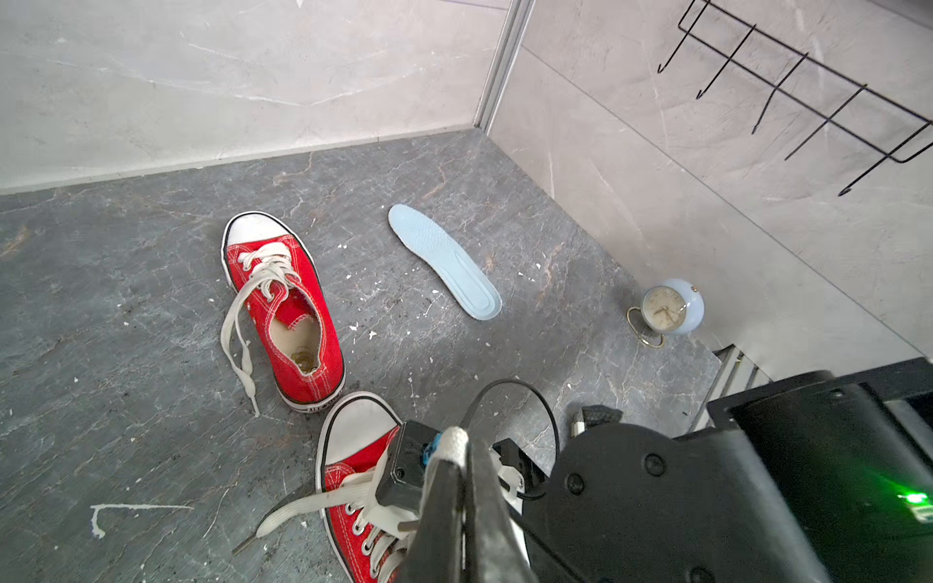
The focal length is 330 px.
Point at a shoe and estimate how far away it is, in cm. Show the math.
Pixel: (264, 253)
Edge pixels: (238, 215), (303, 412)
Size in pixels = √((303 - 238)² + (412 - 215)²) = 207 px
Physical size ≈ 24.0 cm
Distance = focal length × physical size / size in pixels = 330 × 24.0 / 207 = 38.3 cm
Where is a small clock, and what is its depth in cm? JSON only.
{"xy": [672, 302], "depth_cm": 51.8}
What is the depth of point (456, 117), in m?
0.806
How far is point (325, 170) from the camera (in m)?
0.562
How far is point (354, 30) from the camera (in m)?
0.531
